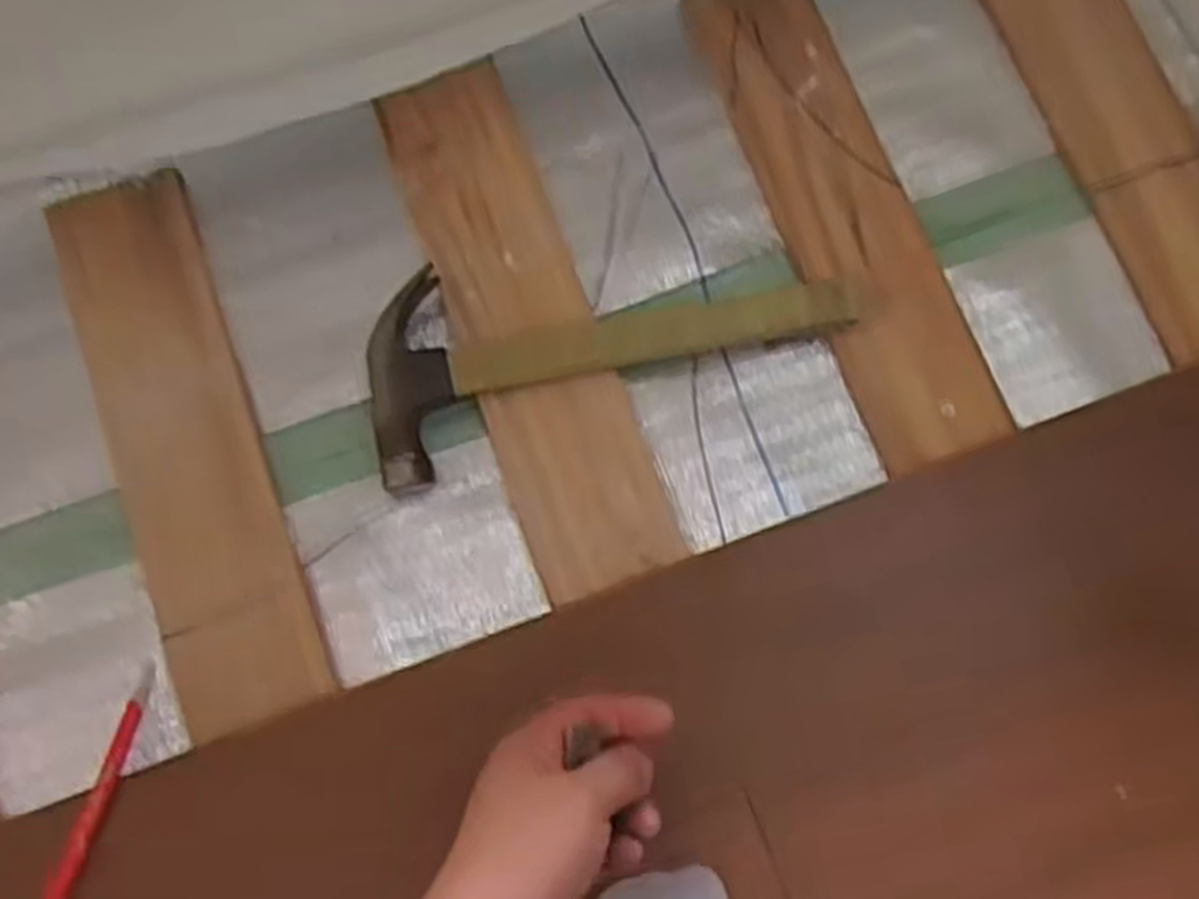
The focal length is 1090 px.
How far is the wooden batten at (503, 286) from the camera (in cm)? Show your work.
Opposite edges: (423, 82), (620, 579)
Actual size ≈ 32.1 cm
Size in pixels = √((620 - 423)² + (579 - 82)²) = 535 px
Depth = focal length × actual size / size in pixels = 1090 × 32.1 / 535 = 65.4 cm
